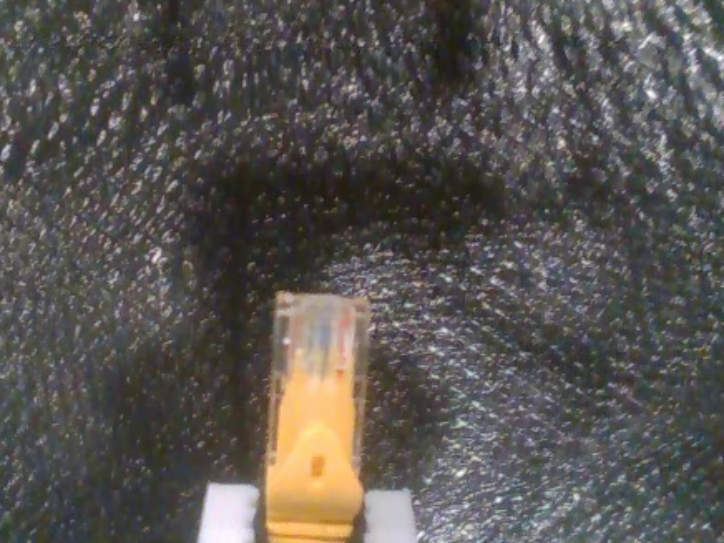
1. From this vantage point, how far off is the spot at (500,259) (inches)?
16.2
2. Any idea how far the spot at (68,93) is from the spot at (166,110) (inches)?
1.6
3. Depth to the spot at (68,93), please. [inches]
16.4
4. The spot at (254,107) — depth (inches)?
16.4
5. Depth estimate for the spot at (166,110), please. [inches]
16.4
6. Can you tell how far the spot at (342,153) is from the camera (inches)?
16.3
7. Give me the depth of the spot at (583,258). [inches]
16.3
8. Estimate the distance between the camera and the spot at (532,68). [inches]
16.4
